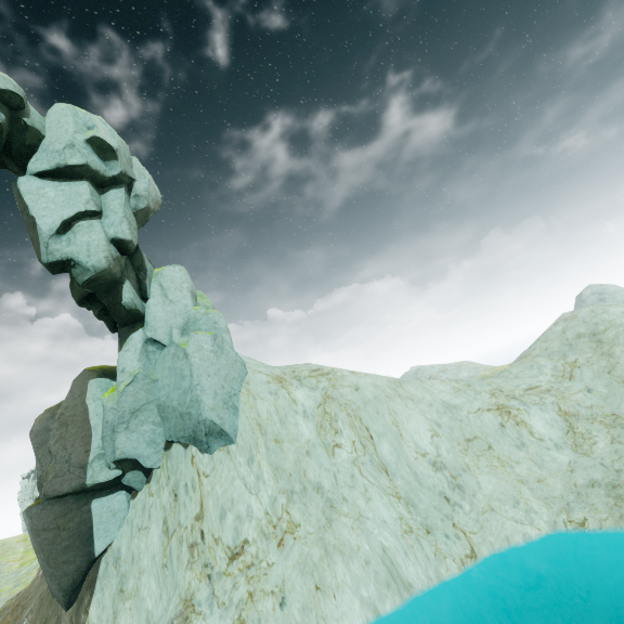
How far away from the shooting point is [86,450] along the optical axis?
18.0 meters

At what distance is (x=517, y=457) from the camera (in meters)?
16.8

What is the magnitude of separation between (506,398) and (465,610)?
33.5ft

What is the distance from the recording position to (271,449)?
58.3 ft

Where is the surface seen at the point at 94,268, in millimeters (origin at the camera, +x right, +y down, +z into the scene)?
(-10686, -2123, 16738)

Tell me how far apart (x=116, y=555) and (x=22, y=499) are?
5503 centimetres

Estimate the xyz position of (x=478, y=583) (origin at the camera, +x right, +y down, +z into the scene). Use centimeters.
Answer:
(629, 1034, 1338)

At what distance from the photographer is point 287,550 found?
14658 mm

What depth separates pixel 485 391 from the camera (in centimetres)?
2008

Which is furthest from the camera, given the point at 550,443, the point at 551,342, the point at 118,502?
the point at 551,342

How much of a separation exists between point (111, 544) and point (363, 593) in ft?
43.3

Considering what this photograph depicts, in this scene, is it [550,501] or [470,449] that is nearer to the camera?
[550,501]

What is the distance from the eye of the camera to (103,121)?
19357 millimetres

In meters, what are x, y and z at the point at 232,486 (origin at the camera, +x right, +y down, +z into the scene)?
(-3.91, 8.54, 16.83)

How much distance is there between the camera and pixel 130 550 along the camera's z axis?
17.0m

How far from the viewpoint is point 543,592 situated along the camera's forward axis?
13046 millimetres

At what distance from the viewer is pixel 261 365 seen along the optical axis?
22209mm

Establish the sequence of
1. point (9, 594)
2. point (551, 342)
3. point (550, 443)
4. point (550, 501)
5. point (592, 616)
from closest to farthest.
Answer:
point (592, 616)
point (550, 501)
point (550, 443)
point (551, 342)
point (9, 594)

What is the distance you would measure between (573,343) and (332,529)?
56.2 feet

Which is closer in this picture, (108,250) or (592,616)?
(592,616)

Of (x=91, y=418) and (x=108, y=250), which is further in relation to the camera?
(x=91, y=418)

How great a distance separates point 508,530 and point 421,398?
7.10 meters

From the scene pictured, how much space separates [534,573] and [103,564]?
19586 mm
